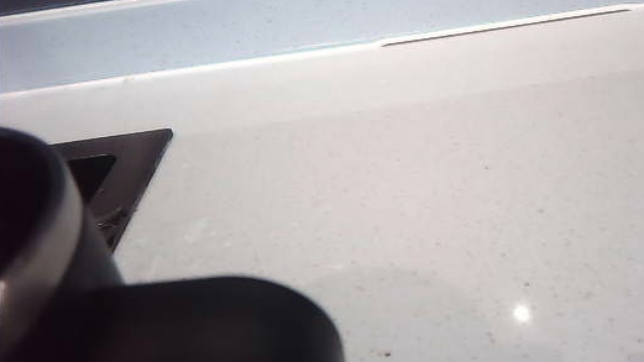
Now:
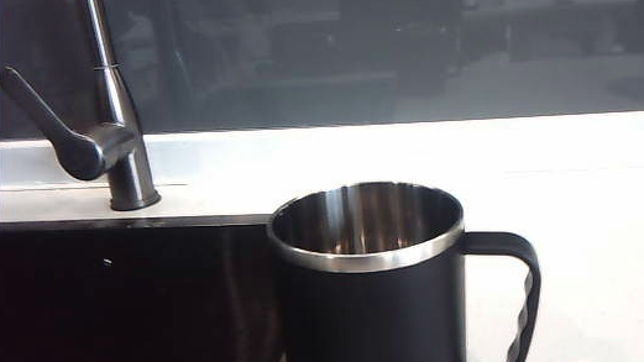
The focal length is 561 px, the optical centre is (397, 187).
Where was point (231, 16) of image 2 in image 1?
out of view
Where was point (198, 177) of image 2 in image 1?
out of view
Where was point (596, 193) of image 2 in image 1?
[513, 67]
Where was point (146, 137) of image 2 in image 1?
out of view
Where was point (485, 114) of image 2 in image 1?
out of view
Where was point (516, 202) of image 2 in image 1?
[401, 92]
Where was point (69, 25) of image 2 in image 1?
out of view
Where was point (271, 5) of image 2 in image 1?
out of view
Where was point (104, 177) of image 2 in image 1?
out of view
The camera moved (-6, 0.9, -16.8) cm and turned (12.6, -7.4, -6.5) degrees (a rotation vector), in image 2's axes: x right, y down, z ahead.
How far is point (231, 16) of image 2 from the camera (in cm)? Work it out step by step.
Match in image 1: out of view, so can't triangulate
Depth by eye ≈ 59.2 cm
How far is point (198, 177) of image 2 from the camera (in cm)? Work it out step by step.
Match in image 1: out of view, so can't triangulate
Depth by eye ≈ 63.5 cm
